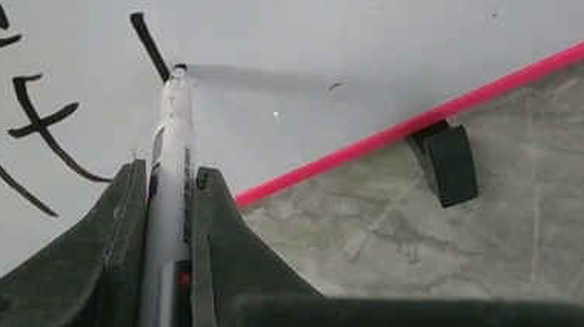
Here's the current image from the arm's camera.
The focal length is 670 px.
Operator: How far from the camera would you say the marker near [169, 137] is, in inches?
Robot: 6.1 in
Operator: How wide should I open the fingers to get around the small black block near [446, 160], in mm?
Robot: 16 mm
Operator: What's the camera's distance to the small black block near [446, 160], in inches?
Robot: 8.4 in
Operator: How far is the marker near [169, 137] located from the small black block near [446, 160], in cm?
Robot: 10.4 cm
